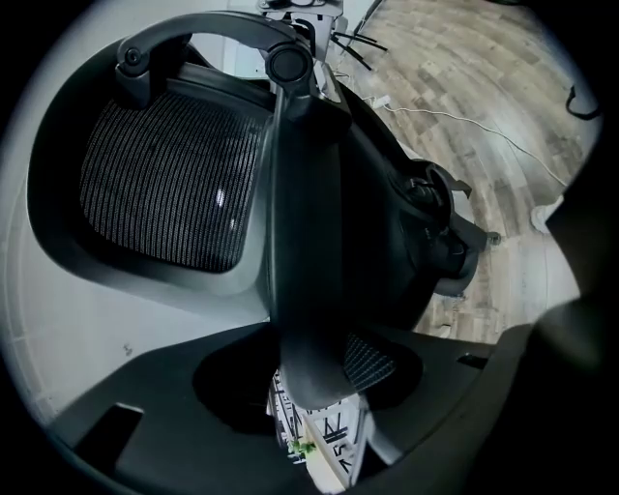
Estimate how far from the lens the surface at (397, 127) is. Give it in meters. 0.933 m
